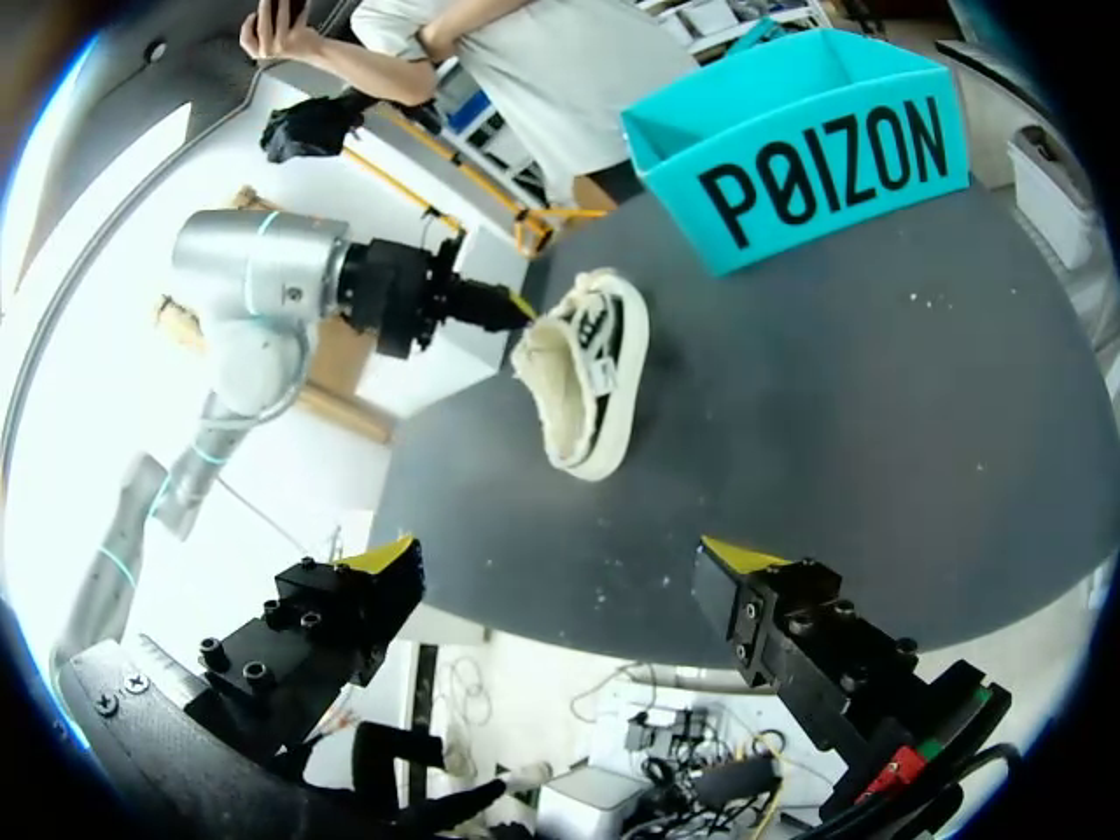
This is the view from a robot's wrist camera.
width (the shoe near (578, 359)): 0.140 m
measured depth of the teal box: 0.274 m
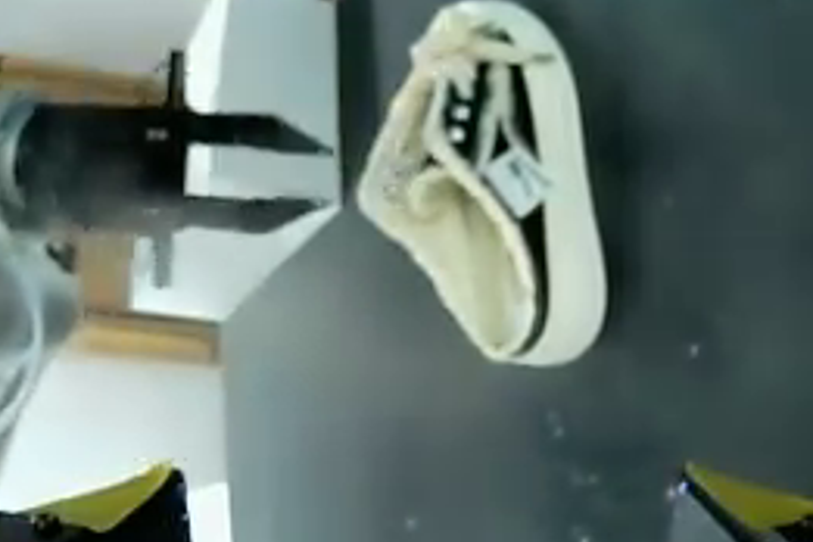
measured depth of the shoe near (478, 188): 0.344 m
